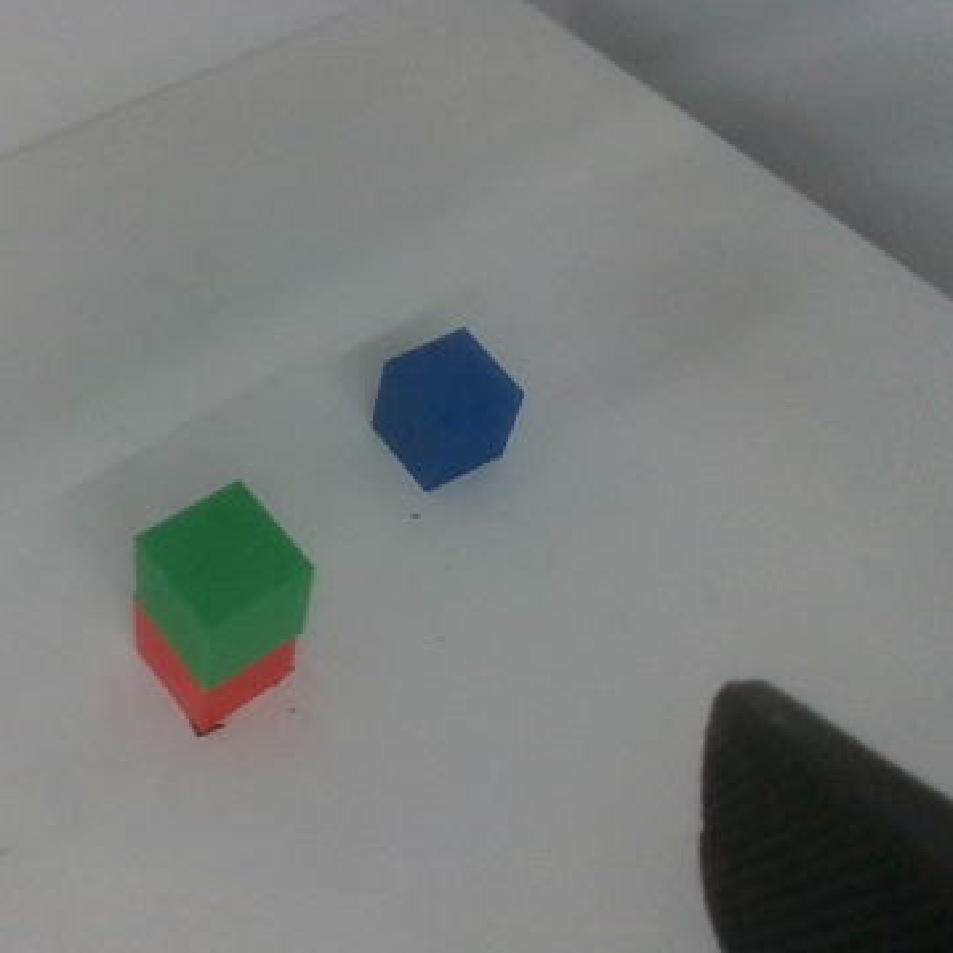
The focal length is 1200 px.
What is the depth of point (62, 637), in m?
0.54
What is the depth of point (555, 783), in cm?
51.3
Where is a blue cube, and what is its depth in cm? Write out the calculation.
Location: (445, 408)
Edges: (404, 355), (489, 461)
Span in pixels = √((489 - 404)² + (461 - 355)²) = 136 px
Real span ≈ 6.8 cm
Distance from the camera = focal length · real span / span in pixels = 1200 · 6.8 / 136 = 60.0 cm
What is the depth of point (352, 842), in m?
0.49
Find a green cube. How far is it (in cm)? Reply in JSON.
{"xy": [222, 565], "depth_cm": 45.3}
